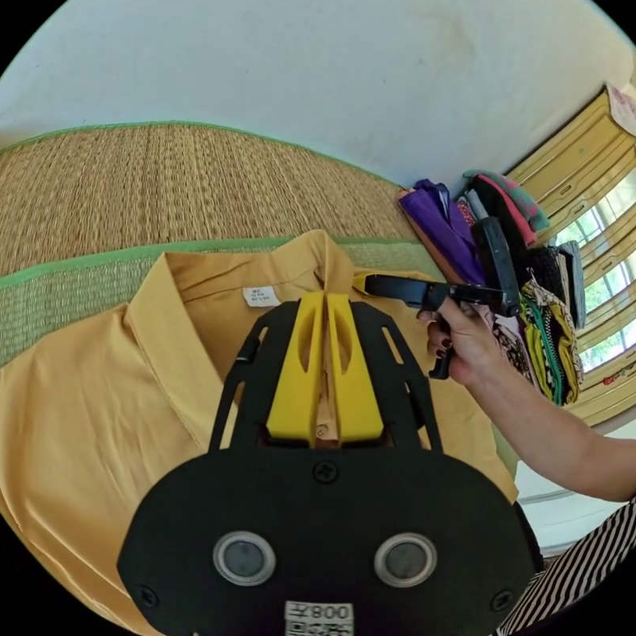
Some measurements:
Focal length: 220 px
Prompt: camera to the point at (166, 331) distance pls
No need to be exact.
Response: 14 cm

Prompt: which of the point at (212, 207) and the point at (418, 140) does the camera see from farther away
Response: the point at (418, 140)

Prompt: Please tell me the depth of the point at (265, 414) as seen from the camera. No need to be exact.
Response: 7 cm

